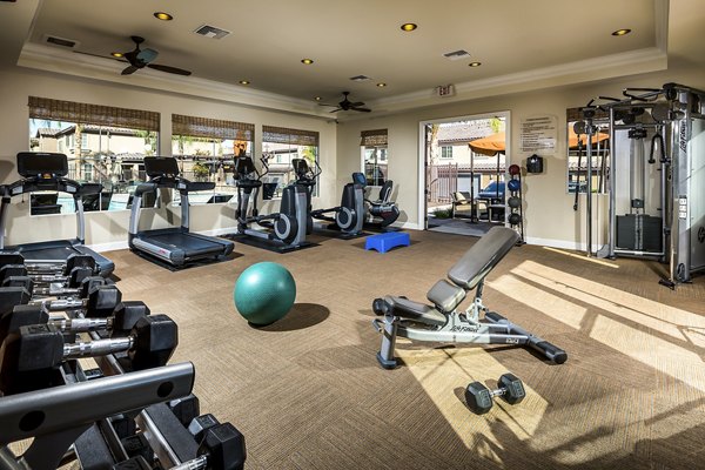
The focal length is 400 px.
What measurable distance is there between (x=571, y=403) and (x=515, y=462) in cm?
61

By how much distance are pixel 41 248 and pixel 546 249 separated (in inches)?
273

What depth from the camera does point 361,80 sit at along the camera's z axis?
6.79 m

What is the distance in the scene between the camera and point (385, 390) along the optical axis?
216 centimetres

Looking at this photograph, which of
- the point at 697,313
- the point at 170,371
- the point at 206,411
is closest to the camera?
the point at 170,371

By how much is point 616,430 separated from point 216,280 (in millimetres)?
3735

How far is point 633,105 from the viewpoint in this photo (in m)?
5.01

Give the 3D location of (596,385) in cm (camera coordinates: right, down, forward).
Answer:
(134, 83, 219)

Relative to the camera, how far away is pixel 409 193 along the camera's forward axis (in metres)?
8.49

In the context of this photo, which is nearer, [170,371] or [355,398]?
[170,371]

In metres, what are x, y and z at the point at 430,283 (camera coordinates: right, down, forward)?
(0.84, 0.52, 4.28)

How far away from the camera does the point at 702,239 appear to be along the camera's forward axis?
4539mm

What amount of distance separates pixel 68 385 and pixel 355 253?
520 centimetres

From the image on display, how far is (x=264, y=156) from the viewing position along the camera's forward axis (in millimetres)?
8078

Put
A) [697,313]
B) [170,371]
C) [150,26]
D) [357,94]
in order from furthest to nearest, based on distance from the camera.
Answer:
[357,94], [150,26], [697,313], [170,371]

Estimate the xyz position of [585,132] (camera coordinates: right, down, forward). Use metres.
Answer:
(3.12, -1.38, 5.33)

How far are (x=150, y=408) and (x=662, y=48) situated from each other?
21.1ft

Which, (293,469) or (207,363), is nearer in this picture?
(293,469)

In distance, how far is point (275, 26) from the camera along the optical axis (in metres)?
4.43

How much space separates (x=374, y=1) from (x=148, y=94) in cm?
431

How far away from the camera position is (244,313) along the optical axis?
2.95 meters

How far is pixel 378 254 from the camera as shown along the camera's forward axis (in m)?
5.79

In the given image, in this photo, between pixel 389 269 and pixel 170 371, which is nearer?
pixel 170 371
